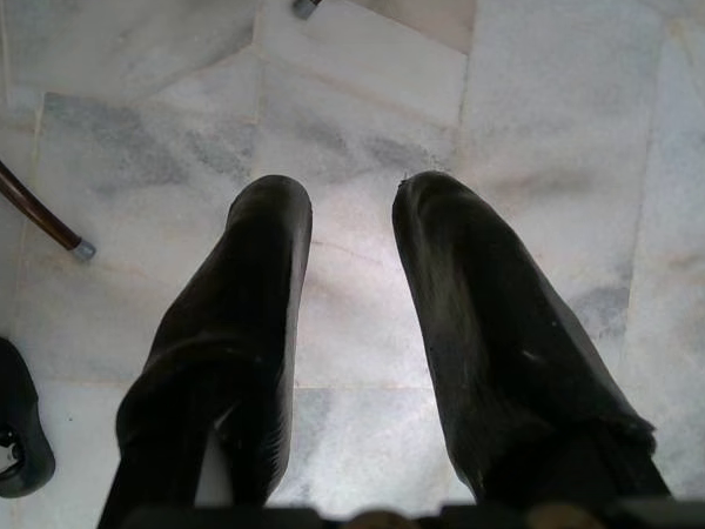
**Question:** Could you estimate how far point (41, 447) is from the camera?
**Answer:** 23.3 inches

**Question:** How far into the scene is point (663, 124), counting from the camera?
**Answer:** 30.6 inches

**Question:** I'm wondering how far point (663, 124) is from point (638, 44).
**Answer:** 5.3 inches

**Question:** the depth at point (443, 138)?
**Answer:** 27.6 inches

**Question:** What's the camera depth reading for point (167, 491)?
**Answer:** 2.8 inches

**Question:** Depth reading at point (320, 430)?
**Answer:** 26.9 inches

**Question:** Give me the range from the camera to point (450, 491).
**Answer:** 28.5 inches

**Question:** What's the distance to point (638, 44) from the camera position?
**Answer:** 30.2 inches

